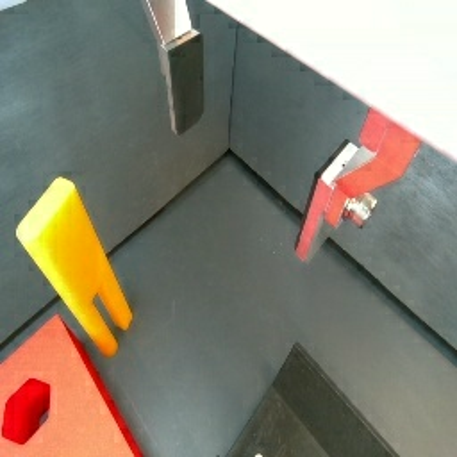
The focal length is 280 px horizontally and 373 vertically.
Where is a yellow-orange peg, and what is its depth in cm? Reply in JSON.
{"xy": [59, 234], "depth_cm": 17.8}
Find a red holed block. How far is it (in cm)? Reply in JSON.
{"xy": [24, 409], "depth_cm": 22.8}
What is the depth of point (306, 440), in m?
0.24
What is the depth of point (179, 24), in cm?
11.7
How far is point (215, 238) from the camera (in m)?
0.35
